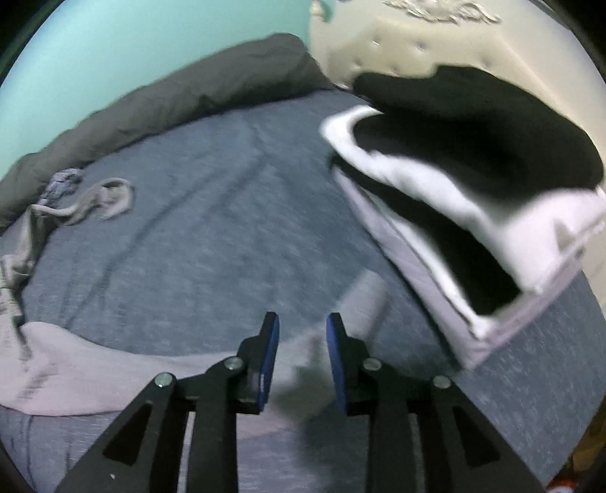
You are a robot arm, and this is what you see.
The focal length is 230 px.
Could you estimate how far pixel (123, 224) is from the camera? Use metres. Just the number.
0.340
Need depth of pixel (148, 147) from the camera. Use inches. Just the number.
22.3
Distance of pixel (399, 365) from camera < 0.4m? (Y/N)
Y
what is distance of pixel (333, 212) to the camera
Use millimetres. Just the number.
326
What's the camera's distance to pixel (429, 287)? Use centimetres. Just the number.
18.4
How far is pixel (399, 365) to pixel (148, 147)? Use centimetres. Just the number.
83.7
